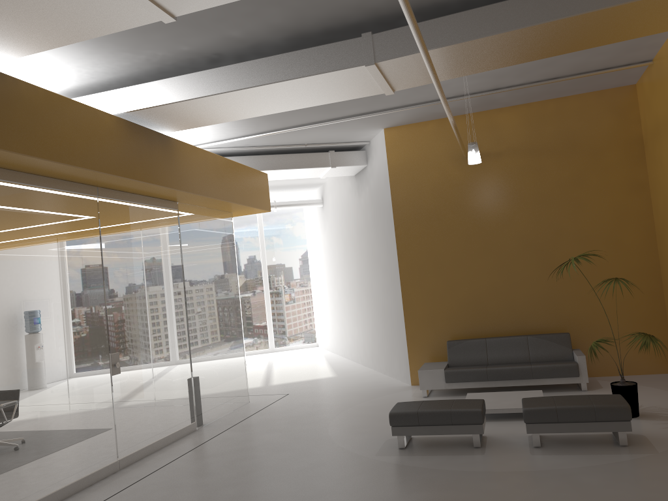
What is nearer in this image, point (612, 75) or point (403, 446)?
point (403, 446)

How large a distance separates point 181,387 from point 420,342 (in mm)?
4075

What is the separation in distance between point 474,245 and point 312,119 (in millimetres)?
3393

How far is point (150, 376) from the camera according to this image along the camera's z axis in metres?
7.37

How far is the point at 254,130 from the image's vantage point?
373 inches

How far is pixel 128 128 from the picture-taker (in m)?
6.68

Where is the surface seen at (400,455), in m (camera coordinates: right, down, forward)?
(0.70, 2.16, 6.10)

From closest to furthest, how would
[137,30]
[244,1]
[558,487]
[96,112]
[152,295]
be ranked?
[558,487] → [244,1] → [137,30] → [96,112] → [152,295]

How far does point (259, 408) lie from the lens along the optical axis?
934 centimetres

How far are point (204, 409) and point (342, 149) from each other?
18.5ft

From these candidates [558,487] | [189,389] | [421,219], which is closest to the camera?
[558,487]

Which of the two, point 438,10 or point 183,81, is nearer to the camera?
point 438,10

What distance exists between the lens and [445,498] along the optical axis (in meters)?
4.83

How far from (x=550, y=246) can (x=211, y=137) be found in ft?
19.2

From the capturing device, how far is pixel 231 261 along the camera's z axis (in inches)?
389

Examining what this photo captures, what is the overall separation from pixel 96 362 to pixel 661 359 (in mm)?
8024

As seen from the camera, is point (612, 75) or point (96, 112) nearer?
point (96, 112)

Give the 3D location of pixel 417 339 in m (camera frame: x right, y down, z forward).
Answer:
(1.44, 1.53, 9.92)

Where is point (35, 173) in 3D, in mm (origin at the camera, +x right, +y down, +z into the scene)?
(-3016, -781, 5847)

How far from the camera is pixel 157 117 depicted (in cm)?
688

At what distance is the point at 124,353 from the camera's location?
6.93 m

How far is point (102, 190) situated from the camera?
6.87 metres

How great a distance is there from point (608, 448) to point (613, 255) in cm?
423
